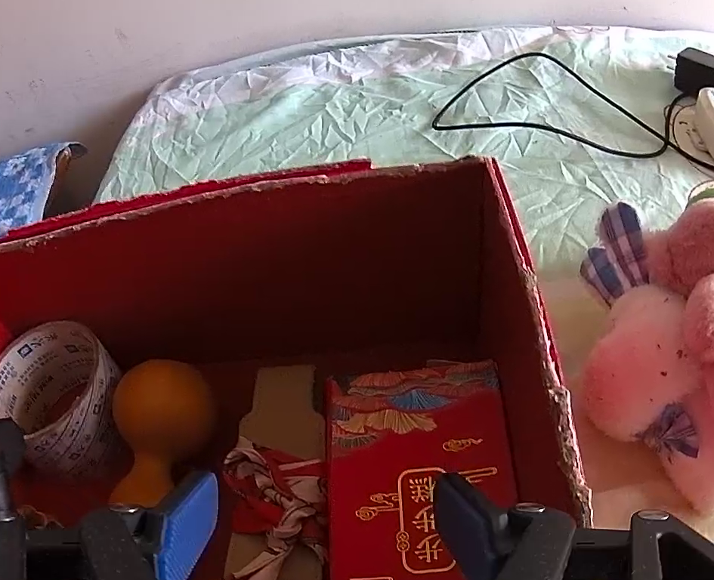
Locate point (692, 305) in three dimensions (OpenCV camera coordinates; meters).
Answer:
(0.139, 0.003, 0.204)

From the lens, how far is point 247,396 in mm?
308

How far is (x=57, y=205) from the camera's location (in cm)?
64.8

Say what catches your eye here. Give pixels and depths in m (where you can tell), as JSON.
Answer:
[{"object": "bed", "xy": [329, 103], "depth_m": 0.509}, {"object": "patterned cloth", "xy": [280, 518], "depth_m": 0.225}, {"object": "box", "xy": [526, 276], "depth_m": 0.179}, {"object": "red packet", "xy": [420, 495]}]

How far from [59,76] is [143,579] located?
0.694 m

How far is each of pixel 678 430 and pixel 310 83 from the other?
1.488 ft

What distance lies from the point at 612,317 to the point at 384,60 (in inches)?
15.38

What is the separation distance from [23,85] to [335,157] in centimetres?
45.4

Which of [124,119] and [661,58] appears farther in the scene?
[124,119]

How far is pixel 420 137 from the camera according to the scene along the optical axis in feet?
1.494

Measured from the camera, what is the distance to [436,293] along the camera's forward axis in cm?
28.1

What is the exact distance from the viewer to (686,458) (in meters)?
0.218

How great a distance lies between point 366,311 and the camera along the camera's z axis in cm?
29.1

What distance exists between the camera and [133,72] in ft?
1.959

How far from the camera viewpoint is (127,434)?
0.258 m

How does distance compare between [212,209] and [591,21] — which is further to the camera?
[591,21]

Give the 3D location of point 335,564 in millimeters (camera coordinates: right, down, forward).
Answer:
(-8, 109, 206)

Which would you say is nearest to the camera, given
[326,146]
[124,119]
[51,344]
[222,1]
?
[51,344]
